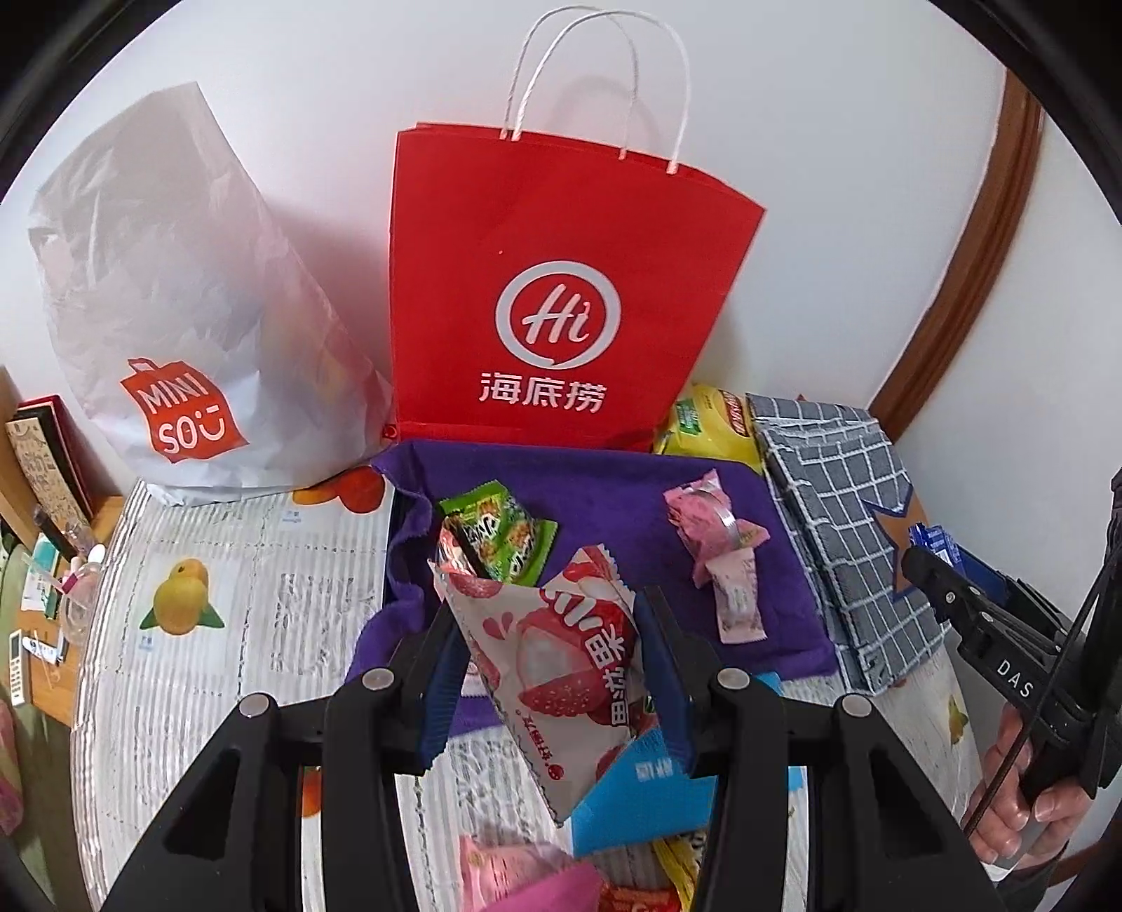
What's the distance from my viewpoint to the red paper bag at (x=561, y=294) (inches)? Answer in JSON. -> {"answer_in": 10.3}
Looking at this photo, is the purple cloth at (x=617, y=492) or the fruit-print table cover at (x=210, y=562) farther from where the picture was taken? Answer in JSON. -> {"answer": "purple cloth"}
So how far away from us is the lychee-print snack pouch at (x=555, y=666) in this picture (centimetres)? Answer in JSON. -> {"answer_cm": 9.7}
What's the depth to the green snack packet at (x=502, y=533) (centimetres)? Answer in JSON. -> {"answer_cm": 28.6}
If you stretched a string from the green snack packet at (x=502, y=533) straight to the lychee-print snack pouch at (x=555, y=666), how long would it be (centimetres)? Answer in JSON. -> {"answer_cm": 19.2}
